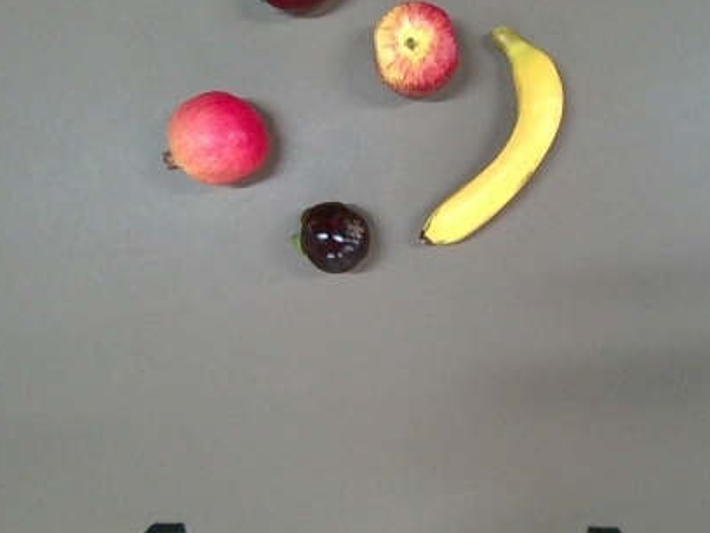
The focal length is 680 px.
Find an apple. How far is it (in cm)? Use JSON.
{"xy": [413, 37], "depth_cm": 52.3}
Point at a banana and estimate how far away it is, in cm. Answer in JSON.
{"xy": [467, 211], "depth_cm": 56.7}
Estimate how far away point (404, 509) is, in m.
0.647
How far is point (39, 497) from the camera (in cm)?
65.4
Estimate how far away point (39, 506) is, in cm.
65.6
